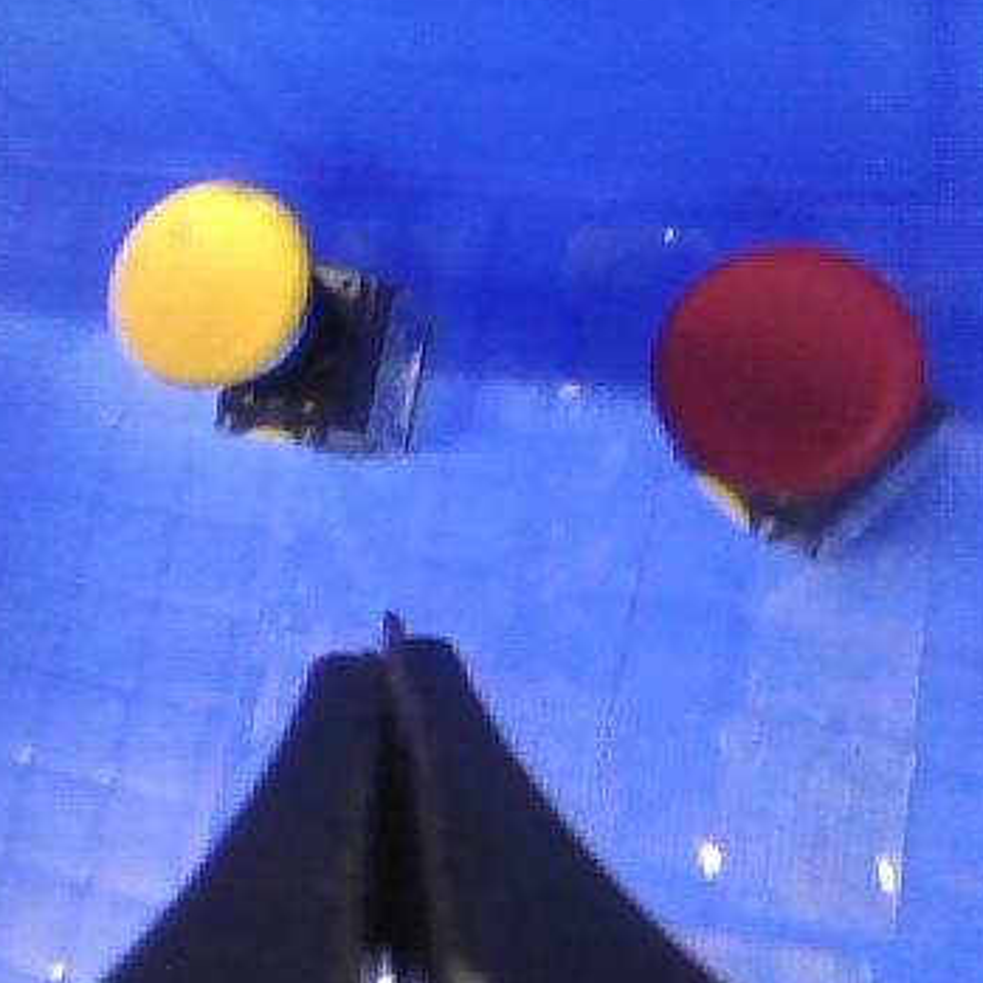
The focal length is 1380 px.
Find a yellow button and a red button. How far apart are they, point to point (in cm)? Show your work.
Yellow button: pixel (209, 291), depth: about 24.7 cm
Red button: pixel (792, 356), depth: about 20.8 cm
Offset across the image: about 9.2 cm
Depth offset = 24.7 - 20.8 = 3.9 cm
Straight-line distance = sqrt(offset across the image^2 + depth offset^2) = sqrt(9.2^2 + 3.9^2) = 10.0 cm
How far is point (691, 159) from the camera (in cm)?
27.7
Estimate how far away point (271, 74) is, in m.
0.280
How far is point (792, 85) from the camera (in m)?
0.240
